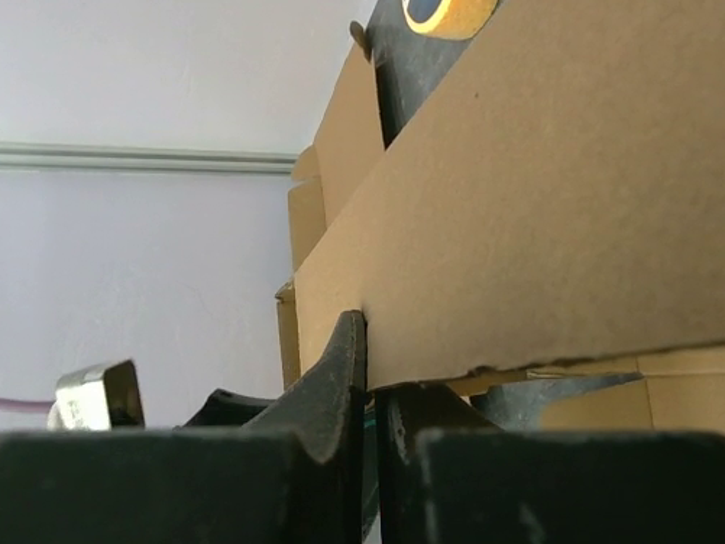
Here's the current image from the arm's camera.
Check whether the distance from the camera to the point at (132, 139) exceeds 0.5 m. yes
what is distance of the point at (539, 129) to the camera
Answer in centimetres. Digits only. 7.3
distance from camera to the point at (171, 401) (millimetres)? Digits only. 817
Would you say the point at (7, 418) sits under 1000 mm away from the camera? yes
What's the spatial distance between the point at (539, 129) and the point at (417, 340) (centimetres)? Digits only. 4.6
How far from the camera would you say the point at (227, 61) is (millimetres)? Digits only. 740
